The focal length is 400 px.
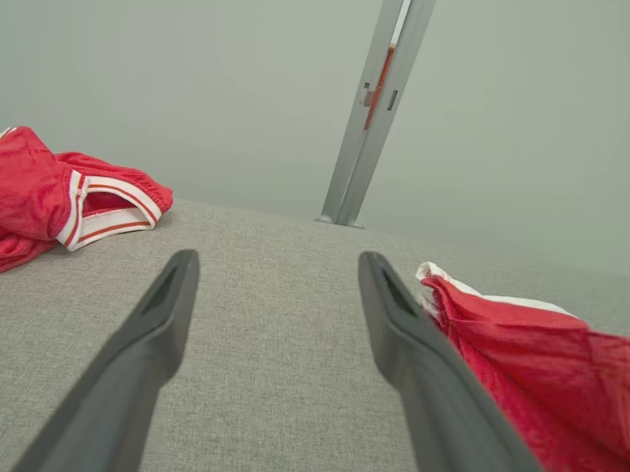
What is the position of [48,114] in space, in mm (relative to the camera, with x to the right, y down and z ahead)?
(-469, -216, 645)

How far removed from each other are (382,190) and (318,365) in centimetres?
57.4

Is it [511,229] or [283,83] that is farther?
[511,229]

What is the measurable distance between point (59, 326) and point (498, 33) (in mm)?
754

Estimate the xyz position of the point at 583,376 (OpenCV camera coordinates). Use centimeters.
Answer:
(14.6, 7.7, 22.9)

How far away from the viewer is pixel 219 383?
9.33 inches

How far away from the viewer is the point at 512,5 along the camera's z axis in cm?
66.5

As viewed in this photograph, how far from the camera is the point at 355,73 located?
684mm

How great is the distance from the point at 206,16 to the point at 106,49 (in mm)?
174

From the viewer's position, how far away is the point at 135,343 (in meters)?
0.070

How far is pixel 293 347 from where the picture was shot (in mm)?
279

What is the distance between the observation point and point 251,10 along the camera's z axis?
0.616 metres

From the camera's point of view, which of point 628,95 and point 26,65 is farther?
point 628,95

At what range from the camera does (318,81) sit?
0.683 metres

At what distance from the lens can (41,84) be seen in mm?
621

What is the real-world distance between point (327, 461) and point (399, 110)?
0.634m

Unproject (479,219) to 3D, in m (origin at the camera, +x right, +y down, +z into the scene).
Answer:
(0.336, -0.034, 0.858)

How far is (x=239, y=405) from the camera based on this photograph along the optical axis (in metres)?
0.228

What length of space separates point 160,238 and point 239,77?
408mm

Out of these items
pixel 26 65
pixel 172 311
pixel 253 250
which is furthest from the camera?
pixel 26 65

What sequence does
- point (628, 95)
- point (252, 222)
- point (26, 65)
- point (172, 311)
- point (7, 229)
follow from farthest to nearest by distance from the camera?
point (628, 95)
point (26, 65)
point (252, 222)
point (7, 229)
point (172, 311)

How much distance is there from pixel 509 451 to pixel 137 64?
72.6 cm

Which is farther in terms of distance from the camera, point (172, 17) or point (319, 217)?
point (319, 217)
